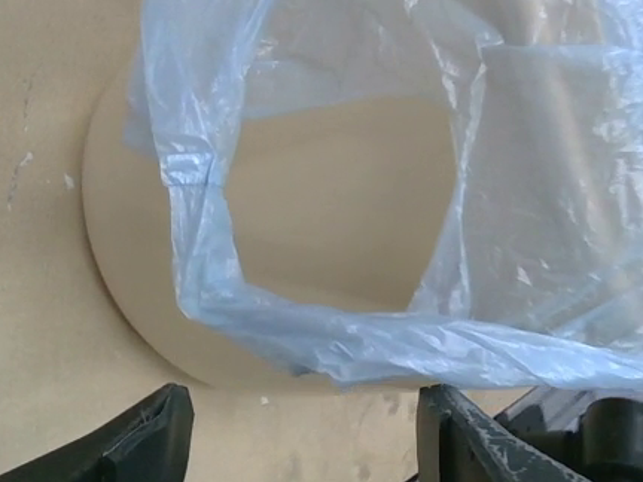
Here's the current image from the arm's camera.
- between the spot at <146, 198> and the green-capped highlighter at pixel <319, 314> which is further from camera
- I don't see a green-capped highlighter.
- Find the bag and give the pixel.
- <539, 149>
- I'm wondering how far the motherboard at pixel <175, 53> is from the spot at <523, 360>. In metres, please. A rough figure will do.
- No motherboard in view, so I can't say.
